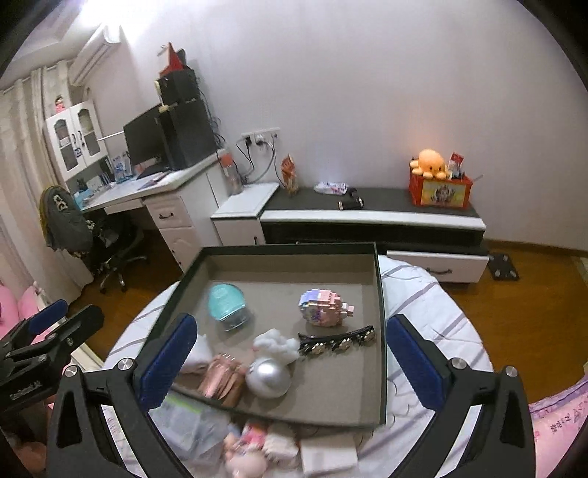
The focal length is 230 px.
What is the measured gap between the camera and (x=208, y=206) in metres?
1.20

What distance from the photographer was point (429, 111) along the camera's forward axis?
2.787 ft

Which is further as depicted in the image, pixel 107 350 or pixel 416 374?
pixel 107 350

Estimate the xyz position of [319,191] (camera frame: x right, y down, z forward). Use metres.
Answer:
(0.172, -0.352, 1.270)

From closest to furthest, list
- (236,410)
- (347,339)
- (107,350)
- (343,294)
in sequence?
(236,410)
(347,339)
(343,294)
(107,350)

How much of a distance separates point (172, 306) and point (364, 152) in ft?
3.93

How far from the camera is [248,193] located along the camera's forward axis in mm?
1354

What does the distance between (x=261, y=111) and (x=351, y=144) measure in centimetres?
54.2

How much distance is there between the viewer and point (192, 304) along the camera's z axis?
328mm

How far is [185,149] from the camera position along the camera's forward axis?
1038mm

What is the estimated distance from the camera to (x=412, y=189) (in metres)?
1.06

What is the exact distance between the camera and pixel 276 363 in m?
0.21

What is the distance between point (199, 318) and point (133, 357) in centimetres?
13.5

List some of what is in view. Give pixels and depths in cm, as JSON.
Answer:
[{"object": "black jewelled hair clip", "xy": [336, 342], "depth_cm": 24.3}, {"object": "low bench", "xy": [371, 217], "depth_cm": 98.4}, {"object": "white figurine", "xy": [276, 344], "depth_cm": 21.4}, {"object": "pink block toy", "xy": [323, 307], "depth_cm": 24.5}, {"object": "silver ball", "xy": [268, 377], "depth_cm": 19.5}]

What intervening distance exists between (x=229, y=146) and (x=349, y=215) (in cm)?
87.7

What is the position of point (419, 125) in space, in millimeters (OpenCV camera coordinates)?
(688, -674, 920)

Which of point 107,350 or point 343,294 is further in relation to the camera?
point 107,350

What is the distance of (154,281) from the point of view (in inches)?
60.33
